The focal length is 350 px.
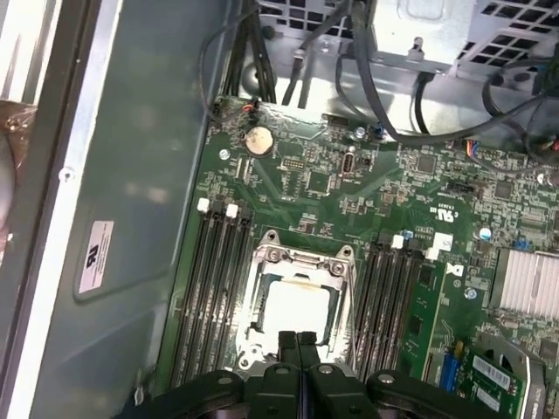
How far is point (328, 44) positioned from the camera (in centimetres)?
26.7

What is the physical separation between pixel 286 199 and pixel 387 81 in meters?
0.122

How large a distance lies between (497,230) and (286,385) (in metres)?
0.217

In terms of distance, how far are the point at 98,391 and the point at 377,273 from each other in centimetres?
18.6

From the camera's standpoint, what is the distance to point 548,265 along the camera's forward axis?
0.238 metres

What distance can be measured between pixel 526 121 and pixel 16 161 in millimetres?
392

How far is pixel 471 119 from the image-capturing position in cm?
26.4

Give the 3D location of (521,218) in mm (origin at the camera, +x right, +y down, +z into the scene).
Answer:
(176, 4, 247)

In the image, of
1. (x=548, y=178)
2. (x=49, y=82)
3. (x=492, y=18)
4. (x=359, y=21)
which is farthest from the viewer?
(x=548, y=178)

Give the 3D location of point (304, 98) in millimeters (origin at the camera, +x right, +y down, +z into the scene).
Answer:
(21, -90, 271)

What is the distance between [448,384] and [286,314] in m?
0.121

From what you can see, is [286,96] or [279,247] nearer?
[279,247]

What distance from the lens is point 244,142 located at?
0.830 feet

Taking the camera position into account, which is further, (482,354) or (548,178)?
(548,178)

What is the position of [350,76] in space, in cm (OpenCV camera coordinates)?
(5.7, -10.7, 26.9)

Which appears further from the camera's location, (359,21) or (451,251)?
(451,251)

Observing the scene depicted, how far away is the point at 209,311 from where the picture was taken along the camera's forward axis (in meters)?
0.250

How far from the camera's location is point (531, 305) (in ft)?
0.774

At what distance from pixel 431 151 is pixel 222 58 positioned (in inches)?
6.68

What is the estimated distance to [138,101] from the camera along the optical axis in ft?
0.504

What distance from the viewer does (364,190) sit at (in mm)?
252

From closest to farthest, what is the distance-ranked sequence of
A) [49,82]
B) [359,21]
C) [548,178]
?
[49,82]
[359,21]
[548,178]

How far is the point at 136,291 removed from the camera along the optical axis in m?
0.196
